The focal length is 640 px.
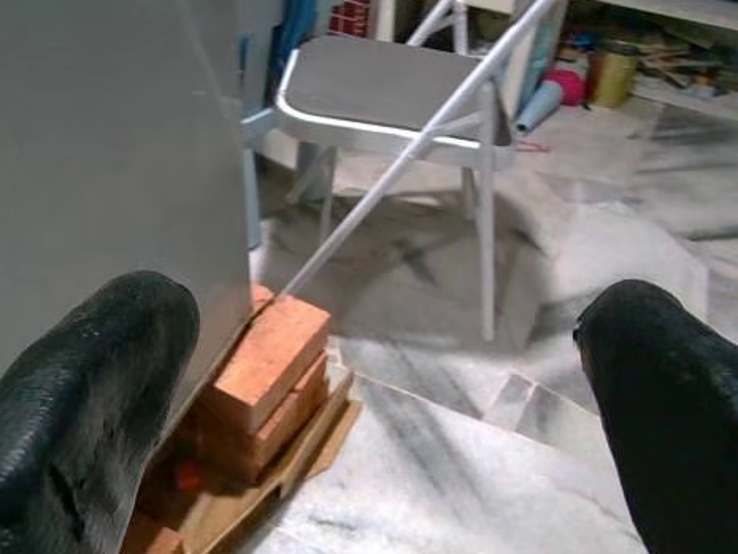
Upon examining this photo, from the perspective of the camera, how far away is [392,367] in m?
1.121

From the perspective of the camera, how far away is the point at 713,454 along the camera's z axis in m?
0.072

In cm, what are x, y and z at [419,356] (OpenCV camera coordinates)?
(8.8, 14.2, 115.1)

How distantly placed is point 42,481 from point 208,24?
2.040ft

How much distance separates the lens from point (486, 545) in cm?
89.5

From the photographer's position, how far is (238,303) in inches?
33.10

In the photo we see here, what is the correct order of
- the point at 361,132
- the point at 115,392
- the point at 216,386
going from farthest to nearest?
the point at 361,132
the point at 216,386
the point at 115,392

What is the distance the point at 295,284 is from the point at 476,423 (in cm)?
37.5

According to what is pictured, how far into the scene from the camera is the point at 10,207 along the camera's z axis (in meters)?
0.422

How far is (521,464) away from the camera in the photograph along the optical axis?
1.001 m

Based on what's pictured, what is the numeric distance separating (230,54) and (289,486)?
0.572m

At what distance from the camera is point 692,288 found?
1386mm

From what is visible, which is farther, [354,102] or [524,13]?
[354,102]

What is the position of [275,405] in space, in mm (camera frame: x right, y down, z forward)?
(-127, 173, 858)

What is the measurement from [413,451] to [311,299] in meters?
0.372

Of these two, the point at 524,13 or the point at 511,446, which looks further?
the point at 511,446

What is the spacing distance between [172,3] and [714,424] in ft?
1.875

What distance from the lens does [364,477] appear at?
3.124ft

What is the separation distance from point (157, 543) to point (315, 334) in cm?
33.6

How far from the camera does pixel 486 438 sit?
1030 mm

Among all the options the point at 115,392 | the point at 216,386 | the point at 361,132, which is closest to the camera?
the point at 115,392

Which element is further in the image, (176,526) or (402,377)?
(402,377)

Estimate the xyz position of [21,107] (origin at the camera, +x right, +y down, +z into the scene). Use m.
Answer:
(-0.227, -0.111, 0.409)
